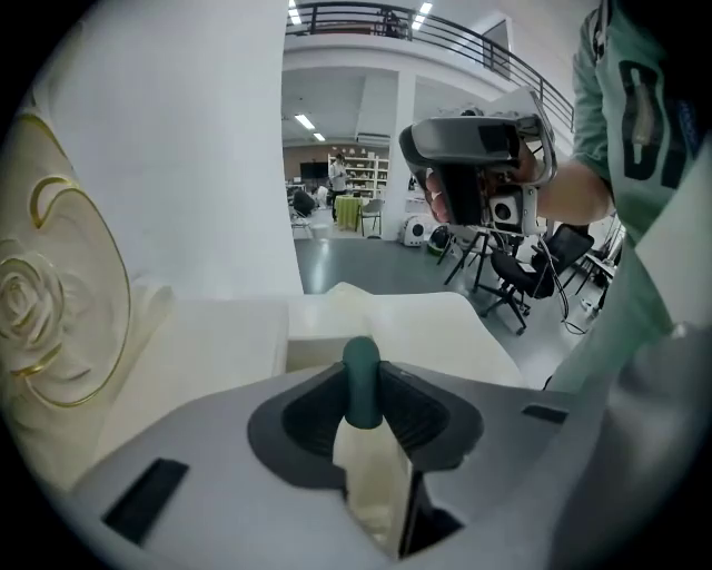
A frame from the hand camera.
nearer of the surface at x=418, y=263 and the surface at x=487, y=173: surface at x=487, y=173
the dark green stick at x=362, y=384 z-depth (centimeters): 9
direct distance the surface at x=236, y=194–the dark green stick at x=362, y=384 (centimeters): 36
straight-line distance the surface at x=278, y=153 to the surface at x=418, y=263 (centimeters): 184
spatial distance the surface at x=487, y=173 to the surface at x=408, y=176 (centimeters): 228
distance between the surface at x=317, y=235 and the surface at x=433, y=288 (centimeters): 200
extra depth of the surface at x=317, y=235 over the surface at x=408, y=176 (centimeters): 77
